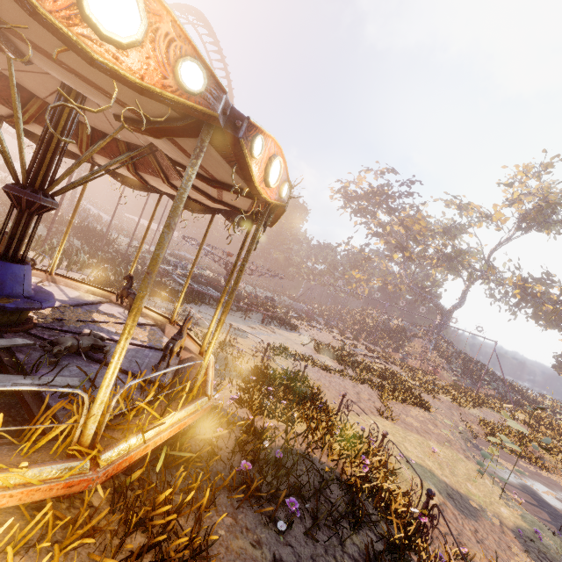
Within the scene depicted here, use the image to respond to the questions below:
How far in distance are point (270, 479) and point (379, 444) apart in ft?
12.2

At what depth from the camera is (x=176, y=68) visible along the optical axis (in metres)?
2.14

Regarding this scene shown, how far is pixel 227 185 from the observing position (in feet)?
14.7

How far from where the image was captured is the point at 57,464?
242 centimetres

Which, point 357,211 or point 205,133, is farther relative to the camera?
point 357,211

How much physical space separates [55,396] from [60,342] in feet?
3.42

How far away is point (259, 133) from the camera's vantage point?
2992mm

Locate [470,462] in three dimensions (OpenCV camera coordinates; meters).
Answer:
(7.07, 6.78, 10.50)

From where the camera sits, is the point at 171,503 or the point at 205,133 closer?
the point at 205,133

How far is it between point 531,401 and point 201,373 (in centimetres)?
4898

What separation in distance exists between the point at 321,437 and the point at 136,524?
3.97m

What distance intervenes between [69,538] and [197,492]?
1.78 metres

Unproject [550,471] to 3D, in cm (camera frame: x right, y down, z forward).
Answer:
(1390, 982, 1451)

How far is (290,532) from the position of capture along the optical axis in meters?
3.97

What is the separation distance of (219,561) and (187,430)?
6.16 feet

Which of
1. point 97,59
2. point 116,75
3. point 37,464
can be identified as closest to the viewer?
point 97,59

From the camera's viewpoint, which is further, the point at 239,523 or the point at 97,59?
the point at 239,523

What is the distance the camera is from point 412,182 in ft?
128

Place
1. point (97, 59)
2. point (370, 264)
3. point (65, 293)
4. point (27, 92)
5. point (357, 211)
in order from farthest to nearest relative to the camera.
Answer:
point (370, 264) > point (357, 211) > point (65, 293) > point (27, 92) > point (97, 59)

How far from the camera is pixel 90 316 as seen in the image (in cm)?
630

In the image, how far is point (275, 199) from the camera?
3.98 metres

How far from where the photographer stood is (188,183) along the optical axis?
8.87 ft

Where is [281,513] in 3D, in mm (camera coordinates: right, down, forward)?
(7, 3506, 4242)
